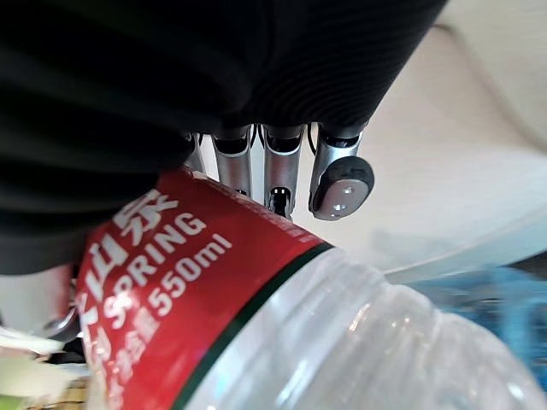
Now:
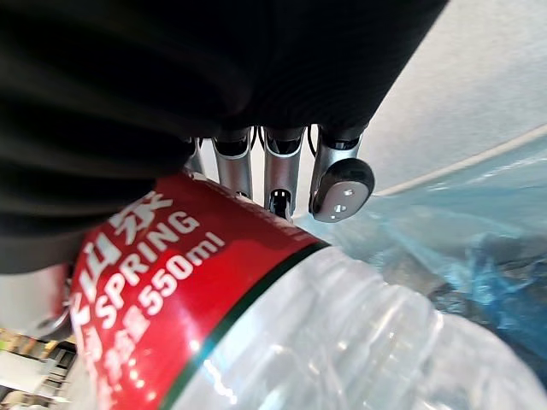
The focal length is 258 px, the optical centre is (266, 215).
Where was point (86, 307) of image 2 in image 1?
on the gripper
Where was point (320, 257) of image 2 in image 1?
on the gripper
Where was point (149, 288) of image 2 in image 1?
moved
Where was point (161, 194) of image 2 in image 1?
on the gripper
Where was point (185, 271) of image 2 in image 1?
moved
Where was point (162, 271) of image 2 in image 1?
moved
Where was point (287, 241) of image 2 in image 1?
on the gripper
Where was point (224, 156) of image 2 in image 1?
on the gripper
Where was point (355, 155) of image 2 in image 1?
on the gripper
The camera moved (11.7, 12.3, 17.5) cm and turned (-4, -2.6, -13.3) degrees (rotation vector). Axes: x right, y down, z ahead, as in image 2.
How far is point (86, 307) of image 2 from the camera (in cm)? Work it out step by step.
In image 1: it moves with the camera, so can't triangulate
Estimated depth: about 6.8 cm
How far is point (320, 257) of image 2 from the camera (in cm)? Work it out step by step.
In image 1: it moves with the camera, so can't triangulate
Estimated depth: about 6.7 cm
